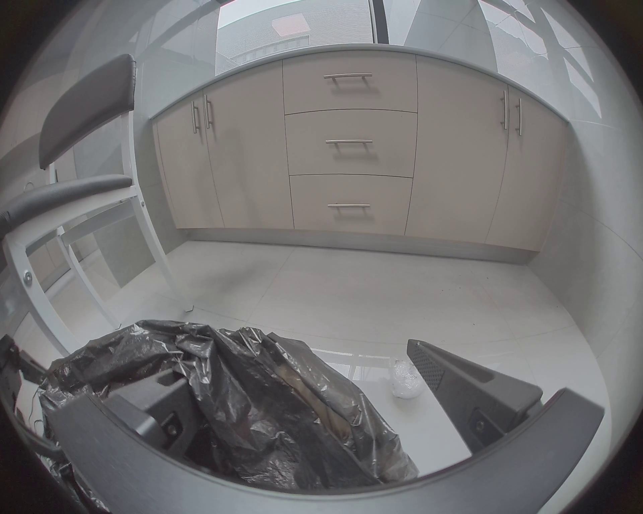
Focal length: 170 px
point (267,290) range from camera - 57.6 cm.
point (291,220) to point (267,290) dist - 30.8 cm.
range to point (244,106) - 49.5 cm.
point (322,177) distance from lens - 60.0 cm.
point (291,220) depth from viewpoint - 71.5 cm.
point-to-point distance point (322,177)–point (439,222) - 48.1 cm.
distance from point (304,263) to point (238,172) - 48.1 cm.
